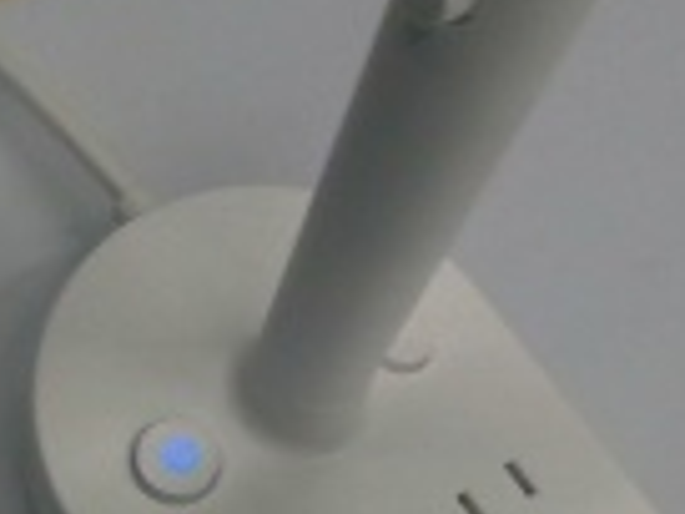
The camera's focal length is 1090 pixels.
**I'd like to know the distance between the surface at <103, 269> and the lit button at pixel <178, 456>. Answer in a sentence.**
The lit button at pixel <178, 456> lies at a distance from the surface at <103, 269> of about 4 centimetres.

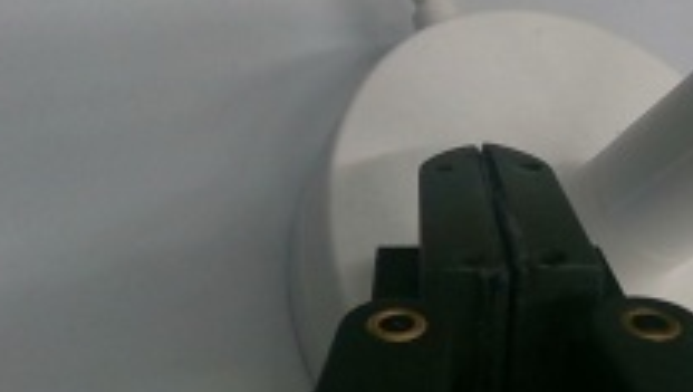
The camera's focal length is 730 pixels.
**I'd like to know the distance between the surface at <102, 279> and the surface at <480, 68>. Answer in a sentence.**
The surface at <480, 68> lies at a distance from the surface at <102, 279> of about 8 centimetres.

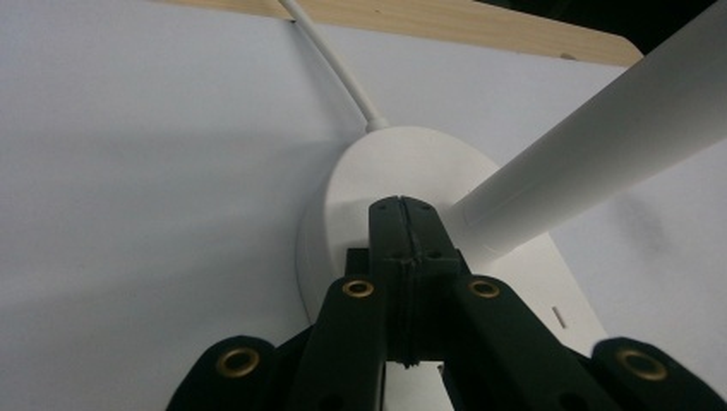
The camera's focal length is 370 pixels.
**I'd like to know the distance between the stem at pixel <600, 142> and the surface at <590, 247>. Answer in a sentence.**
The surface at <590, 247> lies at a distance from the stem at pixel <600, 142> of about 16 centimetres.

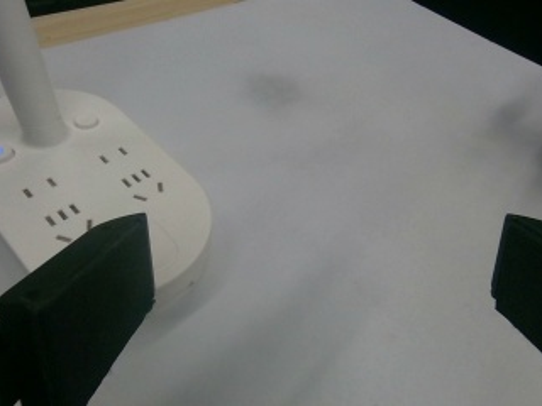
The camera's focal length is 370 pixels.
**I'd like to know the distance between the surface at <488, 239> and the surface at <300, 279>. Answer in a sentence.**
The surface at <300, 279> lies at a distance from the surface at <488, 239> of about 16 centimetres.

